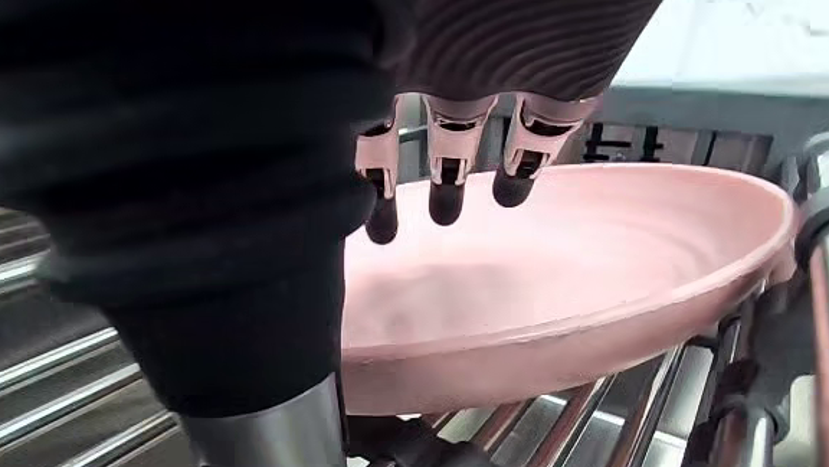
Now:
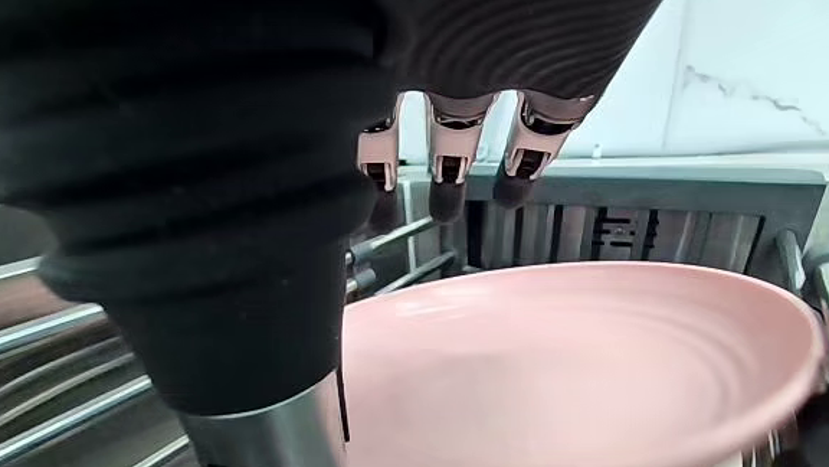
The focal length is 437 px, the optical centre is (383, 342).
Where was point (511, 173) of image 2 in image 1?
on the gripper
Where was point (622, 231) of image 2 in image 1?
[621, 155]
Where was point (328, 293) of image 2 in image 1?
on the gripper
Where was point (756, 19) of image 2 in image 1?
out of view
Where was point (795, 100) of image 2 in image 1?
out of view
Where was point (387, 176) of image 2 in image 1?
on the gripper
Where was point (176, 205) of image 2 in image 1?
on the gripper
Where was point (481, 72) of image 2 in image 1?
on the gripper
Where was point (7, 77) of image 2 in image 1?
on the gripper
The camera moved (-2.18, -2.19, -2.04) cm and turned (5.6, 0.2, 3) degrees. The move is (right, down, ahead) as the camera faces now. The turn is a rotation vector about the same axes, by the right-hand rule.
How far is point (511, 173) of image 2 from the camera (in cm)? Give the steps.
Same point in image 1: it moves with the camera, so can't triangulate
Depth by eye ≈ 16.2 cm
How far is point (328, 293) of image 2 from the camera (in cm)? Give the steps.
Same point in image 1: it moves with the camera, so can't triangulate
Depth by eye ≈ 6.0 cm
